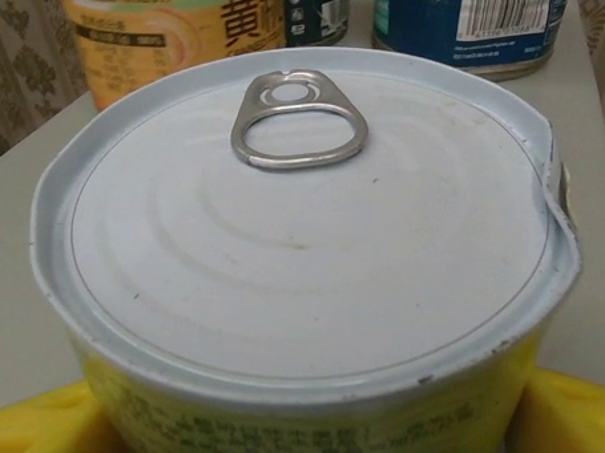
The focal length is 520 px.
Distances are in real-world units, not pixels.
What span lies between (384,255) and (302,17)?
197 millimetres

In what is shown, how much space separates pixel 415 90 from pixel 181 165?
42 mm

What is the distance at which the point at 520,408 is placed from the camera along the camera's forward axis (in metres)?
0.085

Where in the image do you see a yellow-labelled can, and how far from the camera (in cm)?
[309,267], 6.1 cm

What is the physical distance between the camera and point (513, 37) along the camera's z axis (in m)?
0.205

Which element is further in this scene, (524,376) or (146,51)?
(146,51)

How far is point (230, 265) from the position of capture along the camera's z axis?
62 mm

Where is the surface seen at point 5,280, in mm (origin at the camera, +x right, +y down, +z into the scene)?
(-80, 15, 142)

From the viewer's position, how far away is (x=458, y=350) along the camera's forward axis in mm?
52

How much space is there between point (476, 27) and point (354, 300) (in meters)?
0.179

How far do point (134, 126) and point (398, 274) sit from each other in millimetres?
50

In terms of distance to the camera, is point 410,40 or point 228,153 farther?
point 410,40

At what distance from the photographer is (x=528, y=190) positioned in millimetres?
68

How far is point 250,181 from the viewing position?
0.239ft

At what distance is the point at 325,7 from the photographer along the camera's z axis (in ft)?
0.772

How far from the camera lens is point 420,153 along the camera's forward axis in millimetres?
75

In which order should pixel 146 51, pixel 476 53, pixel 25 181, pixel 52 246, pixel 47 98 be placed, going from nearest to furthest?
pixel 52 246 → pixel 146 51 → pixel 25 181 → pixel 476 53 → pixel 47 98

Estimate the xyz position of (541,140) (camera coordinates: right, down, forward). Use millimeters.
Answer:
(35, -13, 74)
